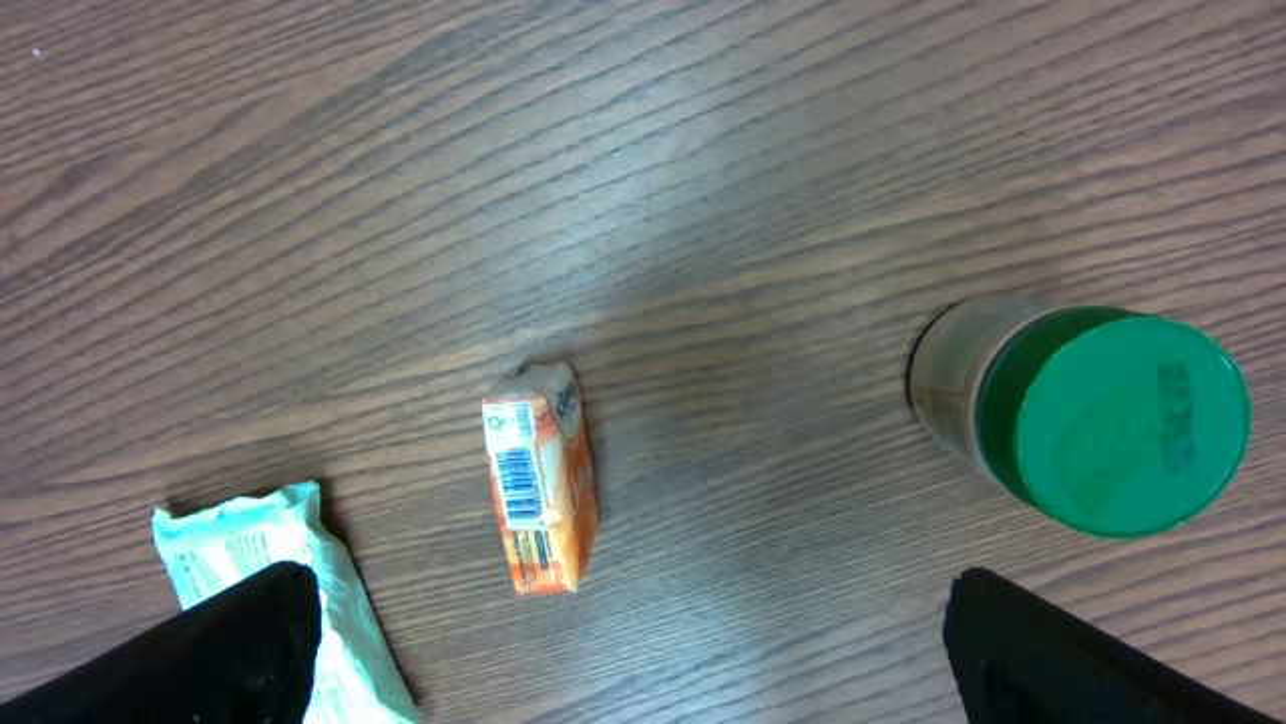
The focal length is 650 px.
The green-lidded jar at 1088,399 has a width of 6.1 centimeters.
Comparing how far the orange box at 533,421 and the green-lidded jar at 1088,399 are from the camera, the nearer is the green-lidded jar.
The range from the camera to the barcode at 515,463 is 22.1 centimeters.
